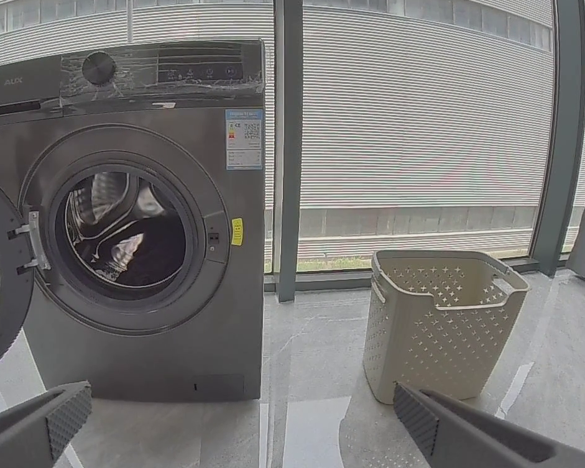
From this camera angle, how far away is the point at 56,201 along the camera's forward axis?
527 mm

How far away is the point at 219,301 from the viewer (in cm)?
66.1

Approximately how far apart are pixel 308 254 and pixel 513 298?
0.821 meters

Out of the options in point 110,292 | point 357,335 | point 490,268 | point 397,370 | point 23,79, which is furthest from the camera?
point 357,335

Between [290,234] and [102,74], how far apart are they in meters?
0.852

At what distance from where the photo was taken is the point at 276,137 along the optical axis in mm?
1122

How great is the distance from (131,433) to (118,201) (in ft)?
1.819

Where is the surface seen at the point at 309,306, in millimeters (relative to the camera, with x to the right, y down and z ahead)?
(72, 285, 1267)

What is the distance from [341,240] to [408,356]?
703mm

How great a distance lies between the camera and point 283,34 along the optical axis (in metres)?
0.967

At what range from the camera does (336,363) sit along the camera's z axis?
964 millimetres

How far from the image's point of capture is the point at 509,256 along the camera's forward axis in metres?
1.663

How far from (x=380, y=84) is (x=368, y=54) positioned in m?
0.122

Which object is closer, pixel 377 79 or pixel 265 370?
pixel 265 370

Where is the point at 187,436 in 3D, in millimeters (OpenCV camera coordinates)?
(-231, 483, 661)

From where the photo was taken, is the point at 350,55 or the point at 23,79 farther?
the point at 350,55

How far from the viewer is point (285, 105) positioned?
104.4cm

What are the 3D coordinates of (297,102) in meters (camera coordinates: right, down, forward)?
(0.025, -0.442, 1.047)

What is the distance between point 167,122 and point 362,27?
956mm

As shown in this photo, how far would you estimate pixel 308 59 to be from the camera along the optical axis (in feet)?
3.608

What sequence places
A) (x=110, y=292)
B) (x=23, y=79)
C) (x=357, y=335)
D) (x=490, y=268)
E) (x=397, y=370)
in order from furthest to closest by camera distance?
(x=357, y=335)
(x=490, y=268)
(x=397, y=370)
(x=110, y=292)
(x=23, y=79)

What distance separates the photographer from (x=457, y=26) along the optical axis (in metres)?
1.169

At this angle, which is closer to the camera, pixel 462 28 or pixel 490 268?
pixel 490 268
